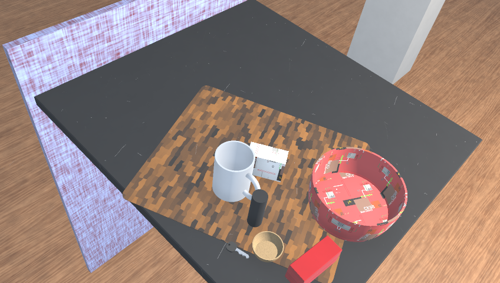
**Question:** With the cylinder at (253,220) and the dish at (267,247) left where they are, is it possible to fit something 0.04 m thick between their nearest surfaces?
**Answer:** No

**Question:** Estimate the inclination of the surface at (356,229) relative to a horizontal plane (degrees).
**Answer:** 88

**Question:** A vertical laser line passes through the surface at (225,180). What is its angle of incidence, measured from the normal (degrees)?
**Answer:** 90

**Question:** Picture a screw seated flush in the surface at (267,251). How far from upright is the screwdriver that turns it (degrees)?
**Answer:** 0

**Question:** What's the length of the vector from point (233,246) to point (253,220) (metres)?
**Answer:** 0.06

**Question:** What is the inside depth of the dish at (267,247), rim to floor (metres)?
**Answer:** 0.02

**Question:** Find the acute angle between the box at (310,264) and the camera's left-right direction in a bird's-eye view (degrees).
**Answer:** 40

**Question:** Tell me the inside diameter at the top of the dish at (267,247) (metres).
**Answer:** 0.05

